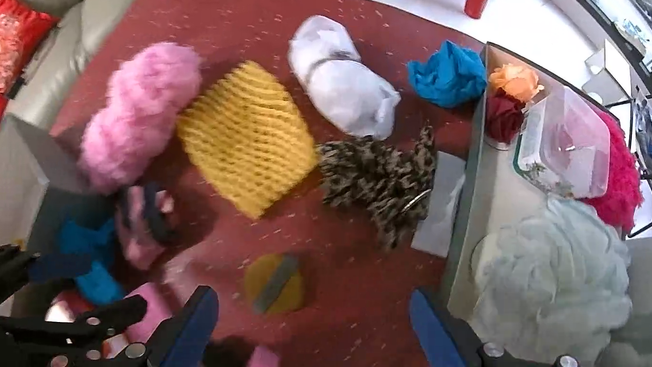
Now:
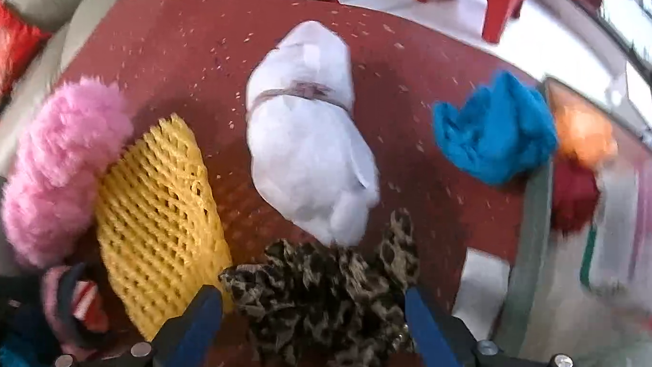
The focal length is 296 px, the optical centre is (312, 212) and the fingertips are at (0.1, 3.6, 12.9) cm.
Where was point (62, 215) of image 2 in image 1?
[149, 138]
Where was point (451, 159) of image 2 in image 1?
[419, 92]
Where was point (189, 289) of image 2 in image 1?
[280, 167]
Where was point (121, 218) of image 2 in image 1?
[208, 133]
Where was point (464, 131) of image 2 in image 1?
[427, 76]
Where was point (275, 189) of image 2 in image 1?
[342, 110]
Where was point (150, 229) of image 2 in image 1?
[237, 136]
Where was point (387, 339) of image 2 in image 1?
[405, 201]
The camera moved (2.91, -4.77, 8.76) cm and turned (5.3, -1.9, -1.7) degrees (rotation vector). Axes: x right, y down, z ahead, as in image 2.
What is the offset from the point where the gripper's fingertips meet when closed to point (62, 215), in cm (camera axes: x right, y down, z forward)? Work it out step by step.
Match in image 1: (149, 138)
Lens distortion: too large to triangulate
Depth ≈ 13.6 cm
Right of the camera ≈ -15.7 cm
Down from the camera ≈ 0.1 cm
From the fingertips = (right, down, depth) − fingertips = (-15.7, 0.1, 13.6) − (0.1, 3.6, 12.9) = (-15.8, -3.5, 0.7) cm
Is that point where the fingertips would close? no
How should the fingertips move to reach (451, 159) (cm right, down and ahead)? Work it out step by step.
Match in image 1: (419, 92)
Lens distortion: too large to triangulate
Depth ≈ 13.4 cm
Right of the camera ≈ 6.9 cm
Down from the camera ≈ -2.7 cm
From the fingertips = (right, down, depth) − fingertips = (6.9, -2.7, 13.4) − (0.1, 3.6, 12.9) = (6.8, -6.3, 0.5) cm
Is that point where the fingertips would close? no
